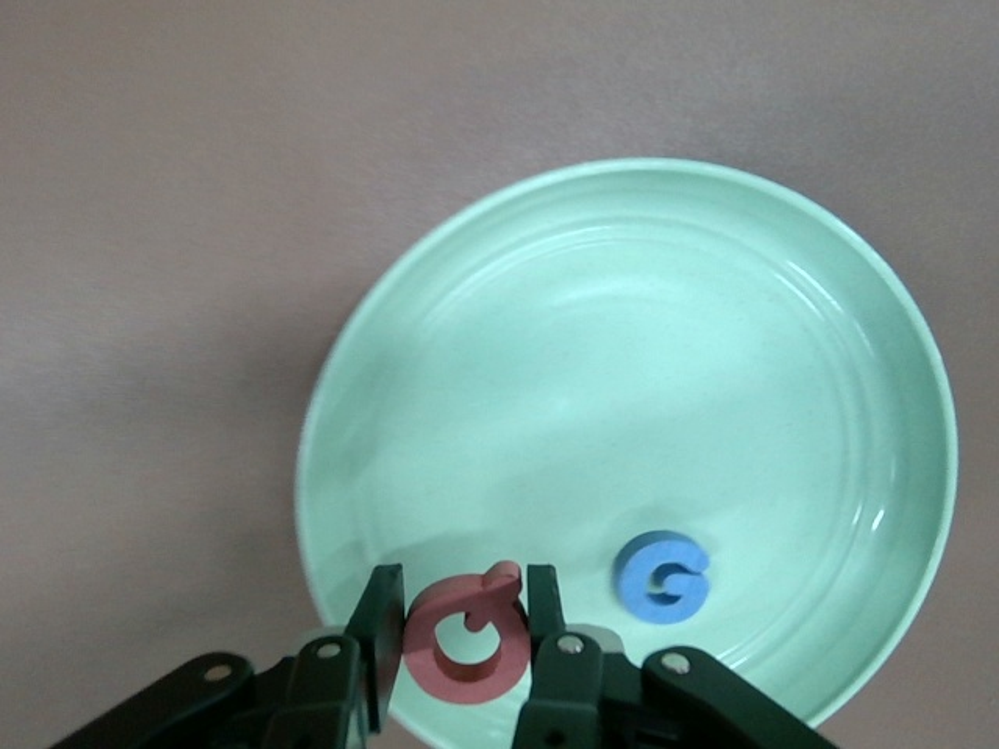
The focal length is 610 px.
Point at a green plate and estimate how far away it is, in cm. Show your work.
Location: (625, 312)
Endpoints: (331, 355), (956, 486)
Apparent size = √((956 − 331)² + (486 − 355)²) = 639 px
Actual size ≈ 18.8 cm
Depth = focal length × actual size ÷ apparent size = 610 × 18.8 ÷ 639 = 17.9 cm
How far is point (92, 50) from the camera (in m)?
0.17
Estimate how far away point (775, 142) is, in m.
0.19
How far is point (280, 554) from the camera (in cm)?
20.2
